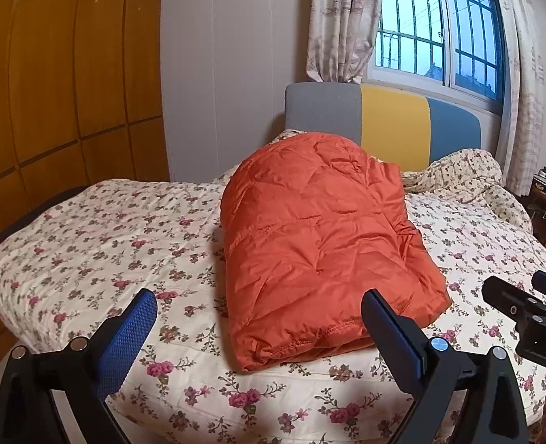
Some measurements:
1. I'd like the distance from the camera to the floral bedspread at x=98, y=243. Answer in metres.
0.427 m
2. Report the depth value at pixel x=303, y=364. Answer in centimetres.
23.4 cm
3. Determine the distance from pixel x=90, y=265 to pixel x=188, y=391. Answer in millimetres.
310 mm
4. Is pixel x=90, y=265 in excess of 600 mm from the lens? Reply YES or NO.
NO
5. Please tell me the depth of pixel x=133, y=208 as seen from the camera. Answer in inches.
22.4 in
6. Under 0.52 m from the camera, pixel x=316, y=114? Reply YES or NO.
NO
